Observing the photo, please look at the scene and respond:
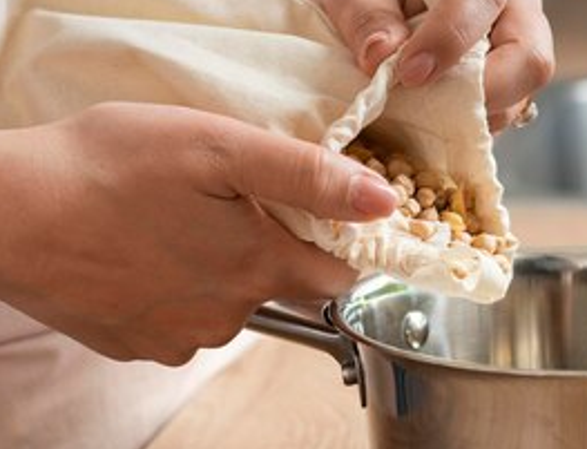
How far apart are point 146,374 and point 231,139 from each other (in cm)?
25

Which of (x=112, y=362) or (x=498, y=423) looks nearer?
(x=498, y=423)

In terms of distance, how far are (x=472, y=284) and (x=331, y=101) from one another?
4.1 inches

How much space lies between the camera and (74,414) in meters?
0.79

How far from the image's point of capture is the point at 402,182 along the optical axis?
65cm

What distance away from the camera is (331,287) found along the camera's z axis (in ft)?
2.08

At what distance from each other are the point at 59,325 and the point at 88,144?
75mm

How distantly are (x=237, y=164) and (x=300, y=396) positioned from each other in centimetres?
27

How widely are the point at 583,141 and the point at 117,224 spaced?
96cm

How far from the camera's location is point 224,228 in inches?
24.2

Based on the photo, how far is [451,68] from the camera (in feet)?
2.17

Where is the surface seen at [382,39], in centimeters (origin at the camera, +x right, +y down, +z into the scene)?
(3, -7, 68)

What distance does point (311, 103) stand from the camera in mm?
670

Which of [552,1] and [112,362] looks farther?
[552,1]

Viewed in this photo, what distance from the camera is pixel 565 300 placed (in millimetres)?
745

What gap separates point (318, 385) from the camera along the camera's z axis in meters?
0.86

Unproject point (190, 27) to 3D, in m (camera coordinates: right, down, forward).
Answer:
(-0.04, -0.07, 0.70)

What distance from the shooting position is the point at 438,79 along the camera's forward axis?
662mm

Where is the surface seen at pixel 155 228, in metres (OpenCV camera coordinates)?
(-0.04, 0.00, 0.61)

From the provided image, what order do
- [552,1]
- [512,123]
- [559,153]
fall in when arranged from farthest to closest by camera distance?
[552,1]
[559,153]
[512,123]

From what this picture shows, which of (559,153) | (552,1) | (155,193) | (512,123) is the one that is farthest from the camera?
(552,1)

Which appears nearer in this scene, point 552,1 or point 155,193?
point 155,193

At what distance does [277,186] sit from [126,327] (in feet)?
0.30
